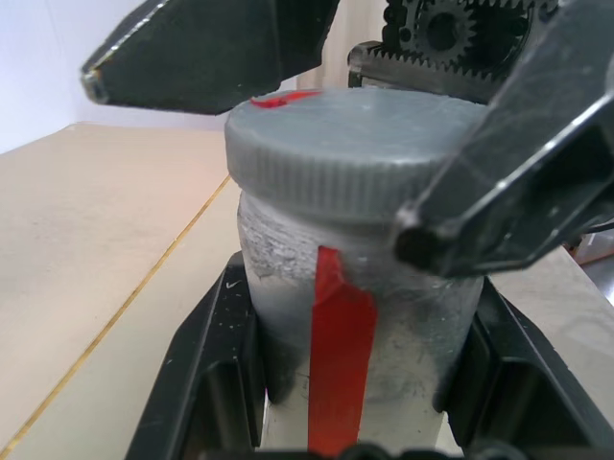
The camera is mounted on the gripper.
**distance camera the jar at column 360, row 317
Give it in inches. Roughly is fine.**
2 inches

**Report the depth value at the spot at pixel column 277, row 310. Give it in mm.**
61 millimeters

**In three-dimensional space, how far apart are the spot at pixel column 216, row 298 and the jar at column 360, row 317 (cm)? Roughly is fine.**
3 centimeters

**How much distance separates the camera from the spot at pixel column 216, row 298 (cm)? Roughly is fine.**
7 centimeters

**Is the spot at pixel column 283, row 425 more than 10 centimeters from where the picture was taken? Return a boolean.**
False

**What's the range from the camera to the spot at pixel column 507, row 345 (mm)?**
61 millimeters

